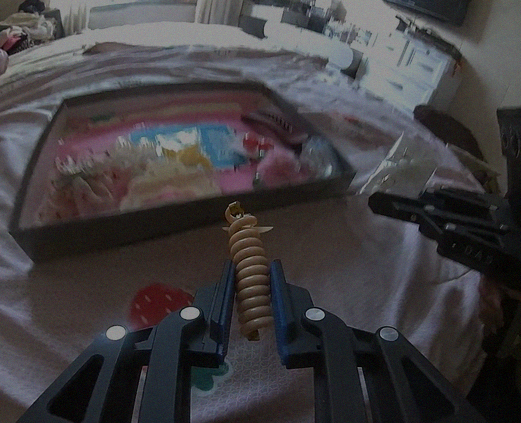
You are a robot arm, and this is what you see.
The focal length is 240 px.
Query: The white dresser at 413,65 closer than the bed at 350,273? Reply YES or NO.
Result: NO
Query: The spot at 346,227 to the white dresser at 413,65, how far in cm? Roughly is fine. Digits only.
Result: 134
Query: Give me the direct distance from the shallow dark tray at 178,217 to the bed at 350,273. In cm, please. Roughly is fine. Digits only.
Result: 14
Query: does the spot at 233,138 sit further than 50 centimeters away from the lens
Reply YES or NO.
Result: NO
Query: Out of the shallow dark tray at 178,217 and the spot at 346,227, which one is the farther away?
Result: spot at 346,227
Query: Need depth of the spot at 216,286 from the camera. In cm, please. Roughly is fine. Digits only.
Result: 10
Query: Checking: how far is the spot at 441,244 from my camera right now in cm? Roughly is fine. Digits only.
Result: 11
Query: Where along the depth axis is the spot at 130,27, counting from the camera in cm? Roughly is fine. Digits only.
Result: 97
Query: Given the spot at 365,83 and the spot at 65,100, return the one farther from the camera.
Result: spot at 365,83
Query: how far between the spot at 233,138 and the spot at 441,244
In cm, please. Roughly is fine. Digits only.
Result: 24
